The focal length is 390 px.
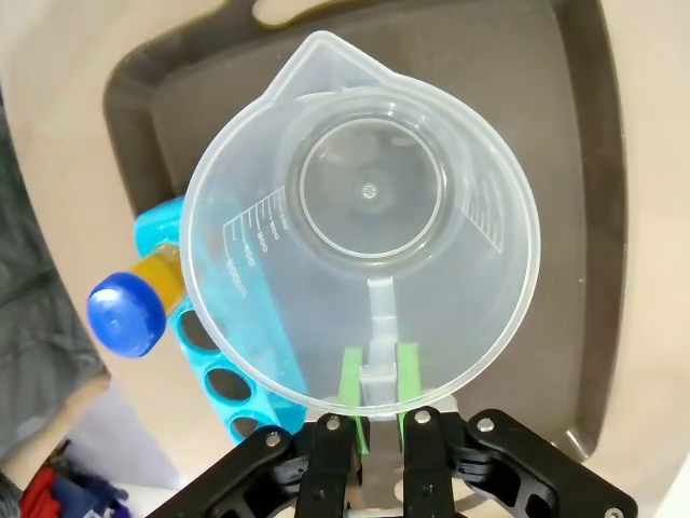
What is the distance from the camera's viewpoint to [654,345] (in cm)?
25.6

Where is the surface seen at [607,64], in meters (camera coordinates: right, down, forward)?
(0.140, -0.108, 0.156)

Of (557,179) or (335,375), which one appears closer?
(335,375)

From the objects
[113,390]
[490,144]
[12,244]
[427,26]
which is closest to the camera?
[490,144]

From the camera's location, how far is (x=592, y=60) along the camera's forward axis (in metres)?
0.17

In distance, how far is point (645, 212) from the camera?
215 mm

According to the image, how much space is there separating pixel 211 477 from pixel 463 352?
0.268 feet

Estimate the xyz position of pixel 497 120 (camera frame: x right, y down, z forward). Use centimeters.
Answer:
(8.5, -8.1, 19.9)

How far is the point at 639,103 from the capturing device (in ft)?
0.61

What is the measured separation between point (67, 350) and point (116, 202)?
22.3 cm

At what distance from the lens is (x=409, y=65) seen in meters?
0.19

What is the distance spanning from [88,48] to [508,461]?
31.4 centimetres

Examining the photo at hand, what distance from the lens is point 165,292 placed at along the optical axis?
0.15 meters

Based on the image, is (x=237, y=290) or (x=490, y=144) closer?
(x=490, y=144)

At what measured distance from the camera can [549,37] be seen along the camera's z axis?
0.579ft

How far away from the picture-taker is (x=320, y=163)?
0.651ft

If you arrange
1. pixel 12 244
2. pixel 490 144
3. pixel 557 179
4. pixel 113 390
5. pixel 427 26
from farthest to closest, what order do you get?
pixel 113 390 → pixel 12 244 → pixel 557 179 → pixel 427 26 → pixel 490 144

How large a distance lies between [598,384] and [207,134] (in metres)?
0.33

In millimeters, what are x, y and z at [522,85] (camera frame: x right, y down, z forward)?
(99, -101, 190)

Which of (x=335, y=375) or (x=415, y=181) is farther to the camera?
(x=415, y=181)

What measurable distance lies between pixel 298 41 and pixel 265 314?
0.498 feet

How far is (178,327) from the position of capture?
200 millimetres

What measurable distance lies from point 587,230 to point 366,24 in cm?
18.3
